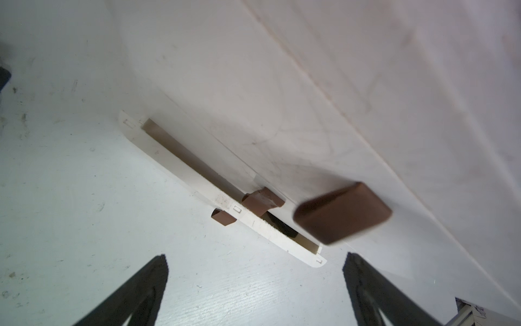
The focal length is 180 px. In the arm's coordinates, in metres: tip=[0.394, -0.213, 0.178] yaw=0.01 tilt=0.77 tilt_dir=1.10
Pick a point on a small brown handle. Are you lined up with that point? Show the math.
Small brown handle: pixel (224, 218)
Spot straight below the gripper: (206, 225)
Gap right in the image ≈ 0.015 m
Gap up in the image ≈ 0.010 m
Image right, in the arm's axes = (cos(yaw), sin(yaw)) = (cos(0.01), sin(0.01)) = (1.000, 0.010)
Image up, in the arm's axes = (-sin(yaw), cos(yaw)) = (-0.010, 1.000)
Move = gap right · image right + gap up · image up = 0.015 · (1.000, 0.010) + 0.010 · (-0.010, 1.000) = (0.015, 0.010) m
Goal = tip + move = (0.394, -0.213) + (0.015, 0.010) = (0.409, -0.203) m
Length of the move = √(0.015² + 0.010²) = 0.018 m
Lined up (within 0.02 m)? 0.018 < 0.02, so yes
